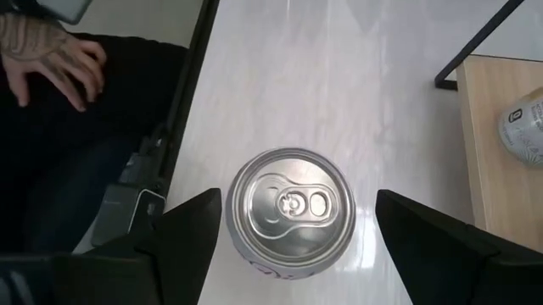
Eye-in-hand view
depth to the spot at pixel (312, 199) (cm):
11.7
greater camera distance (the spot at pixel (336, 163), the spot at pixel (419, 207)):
spot at pixel (336, 163)
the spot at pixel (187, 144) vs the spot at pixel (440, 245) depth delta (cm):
18.9
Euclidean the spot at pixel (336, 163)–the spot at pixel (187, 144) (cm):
14.1
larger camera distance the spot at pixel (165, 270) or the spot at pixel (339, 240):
spot at pixel (339, 240)
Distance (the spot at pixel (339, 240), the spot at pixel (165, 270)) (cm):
7.5
